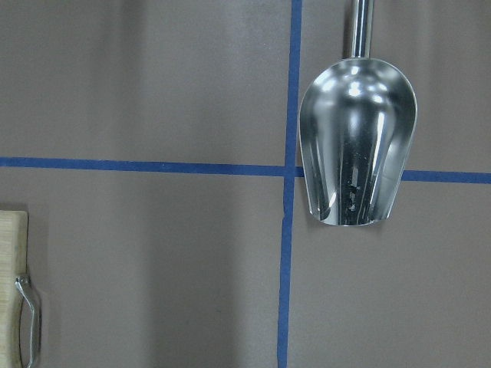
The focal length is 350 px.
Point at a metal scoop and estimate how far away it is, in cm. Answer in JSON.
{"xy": [357, 146], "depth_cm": 30.0}
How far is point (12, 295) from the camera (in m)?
0.34
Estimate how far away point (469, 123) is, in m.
0.33
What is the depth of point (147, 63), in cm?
34.9
